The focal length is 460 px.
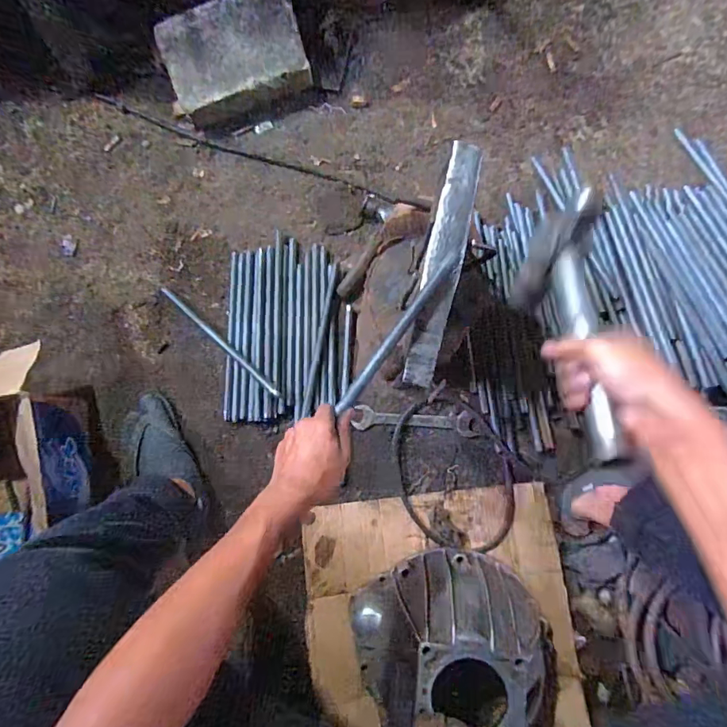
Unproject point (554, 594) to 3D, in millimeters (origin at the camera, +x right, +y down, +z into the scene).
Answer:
(324, 393, 778)

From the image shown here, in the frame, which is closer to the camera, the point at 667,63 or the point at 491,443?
the point at 491,443

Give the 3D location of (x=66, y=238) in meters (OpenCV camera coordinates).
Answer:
(-0.596, -0.251, 0.919)

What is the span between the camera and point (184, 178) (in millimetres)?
961

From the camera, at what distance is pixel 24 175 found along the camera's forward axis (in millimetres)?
941

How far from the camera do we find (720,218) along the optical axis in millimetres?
819

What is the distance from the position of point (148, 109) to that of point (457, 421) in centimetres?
91.9

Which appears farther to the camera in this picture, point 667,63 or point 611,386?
point 667,63

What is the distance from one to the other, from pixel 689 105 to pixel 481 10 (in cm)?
51.1

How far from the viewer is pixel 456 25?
103.8 centimetres

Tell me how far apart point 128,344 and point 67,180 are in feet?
1.27

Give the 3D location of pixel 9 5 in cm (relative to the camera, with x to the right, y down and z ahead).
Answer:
(-68.1, -68.8, 88.2)

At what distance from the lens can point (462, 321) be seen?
861 millimetres

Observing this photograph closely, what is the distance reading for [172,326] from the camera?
894 millimetres

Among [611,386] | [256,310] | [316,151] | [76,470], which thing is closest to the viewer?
[611,386]

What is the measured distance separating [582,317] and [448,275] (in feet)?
0.62

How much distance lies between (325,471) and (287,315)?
0.47 m

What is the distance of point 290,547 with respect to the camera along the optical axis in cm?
82.9

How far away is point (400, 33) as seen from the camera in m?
1.01

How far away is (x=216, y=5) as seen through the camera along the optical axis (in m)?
0.91

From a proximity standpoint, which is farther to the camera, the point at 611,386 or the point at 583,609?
the point at 583,609

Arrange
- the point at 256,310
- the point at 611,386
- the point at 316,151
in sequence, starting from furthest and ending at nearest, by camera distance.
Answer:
the point at 316,151, the point at 256,310, the point at 611,386

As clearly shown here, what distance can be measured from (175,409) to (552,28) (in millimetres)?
1186
